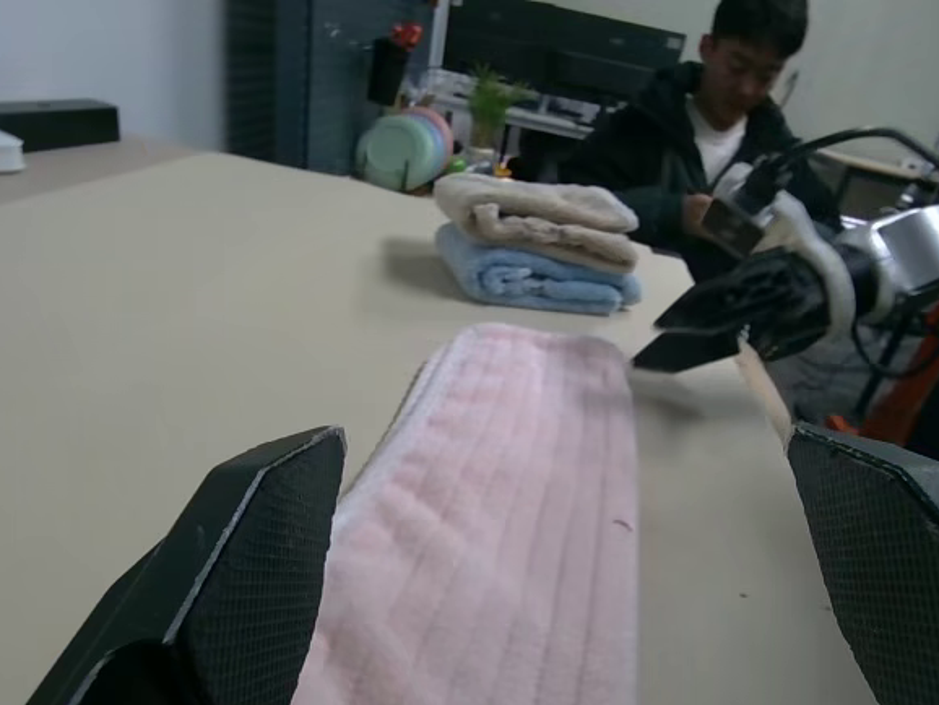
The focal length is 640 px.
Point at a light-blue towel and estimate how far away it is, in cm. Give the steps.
Location: (496, 275)
Opposite edges: (442, 256), (622, 306)
Size in pixels = sqrt((622 - 442)**2 + (306 - 256)**2) = 187 px
Physical size ~ 15.8 cm
Depth = focal length * physical size / size in pixels = 640 * 15.8 / 187 = 54.1 cm
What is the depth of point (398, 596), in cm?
22.0
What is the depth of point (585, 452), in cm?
33.5
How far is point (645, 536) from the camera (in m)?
0.283
